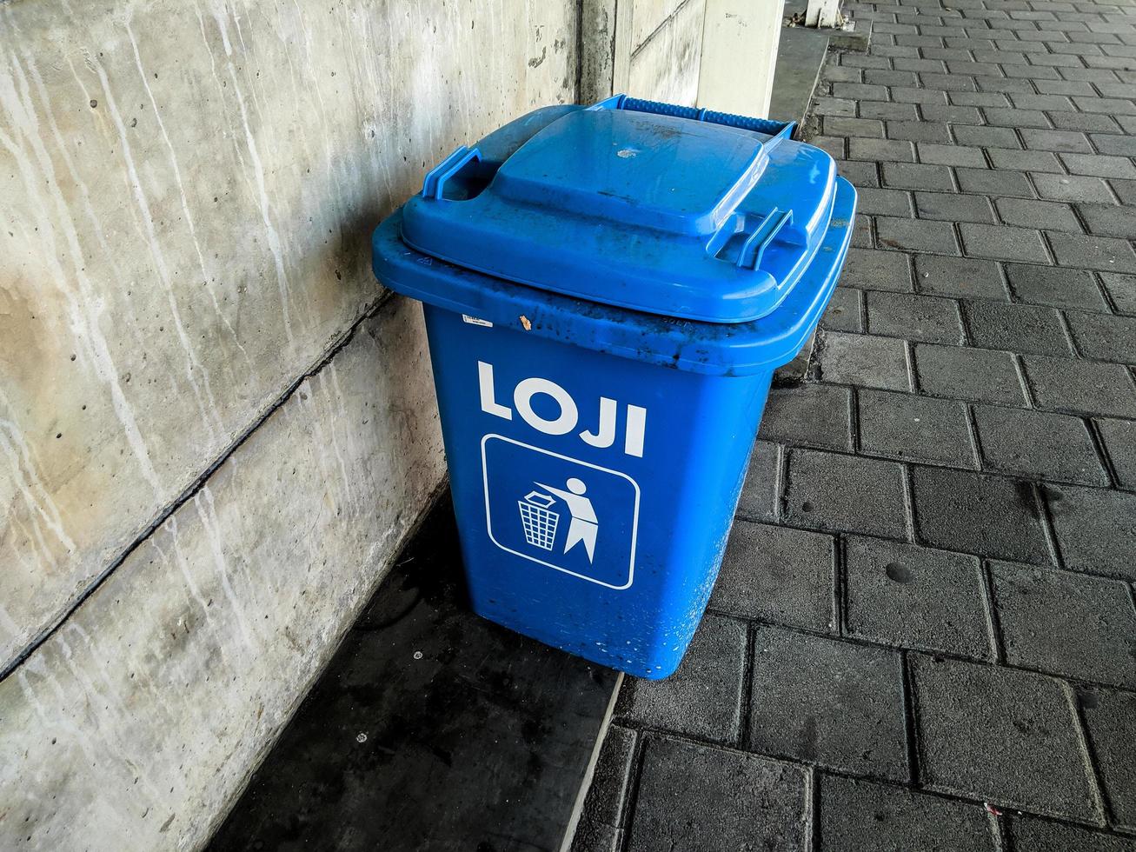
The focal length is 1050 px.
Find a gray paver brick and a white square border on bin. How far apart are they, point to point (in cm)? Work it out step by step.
Gray paver brick: at (1001, 738), depth: about 132.3 cm
White square border on bin: at (574, 462), depth: about 116.5 cm
Gap in the image plane: about 64.3 cm
Depth gap = 132.3 - 116.5 = 15.8 cm
Straight-line distance = sqrt(gap in the image plane^2 + depth gap^2) = sqrt(64.3^2 + 15.8^2) = 66.2 cm
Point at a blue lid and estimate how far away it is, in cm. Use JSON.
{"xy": [617, 321], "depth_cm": 100.6}
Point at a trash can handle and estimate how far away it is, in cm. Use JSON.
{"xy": [700, 115], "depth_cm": 132.0}
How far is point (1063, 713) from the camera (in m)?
1.35
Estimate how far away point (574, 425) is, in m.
1.13
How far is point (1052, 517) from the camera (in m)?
1.63
